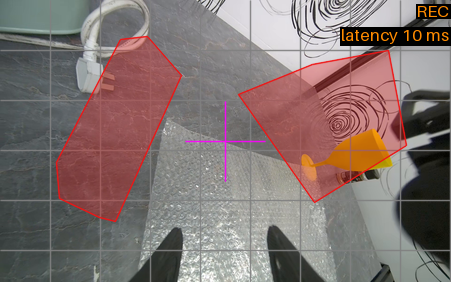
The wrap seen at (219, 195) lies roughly 16.1 cm from the fingertips.
